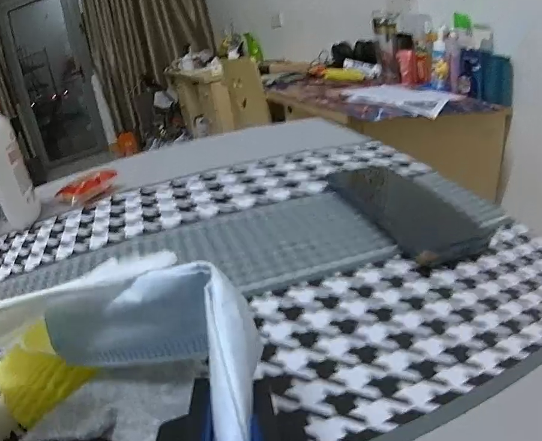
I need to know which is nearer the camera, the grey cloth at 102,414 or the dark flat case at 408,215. grey cloth
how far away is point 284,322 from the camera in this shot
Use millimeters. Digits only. 205
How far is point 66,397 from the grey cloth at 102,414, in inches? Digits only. 0.9
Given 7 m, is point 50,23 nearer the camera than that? Yes
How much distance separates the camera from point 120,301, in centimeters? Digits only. 12.6
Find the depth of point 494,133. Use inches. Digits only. 34.2
